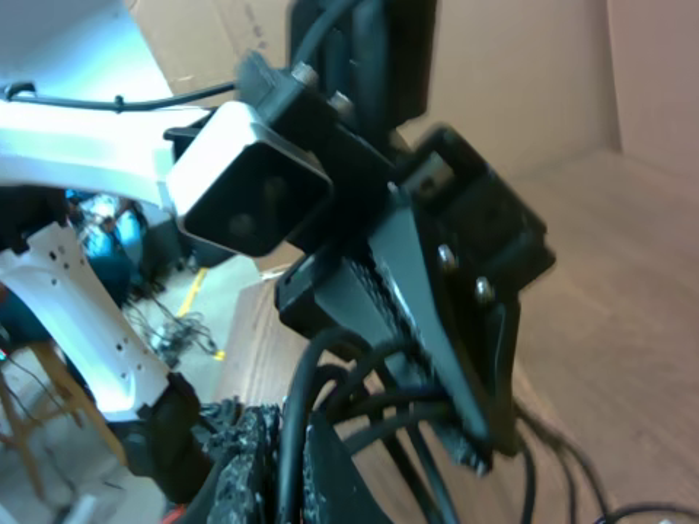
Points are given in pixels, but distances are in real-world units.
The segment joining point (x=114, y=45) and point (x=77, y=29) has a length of one foot.
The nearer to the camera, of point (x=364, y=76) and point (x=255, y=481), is point (x=255, y=481).
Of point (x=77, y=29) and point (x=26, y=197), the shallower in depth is point (x=26, y=197).
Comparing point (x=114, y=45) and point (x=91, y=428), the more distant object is point (x=114, y=45).
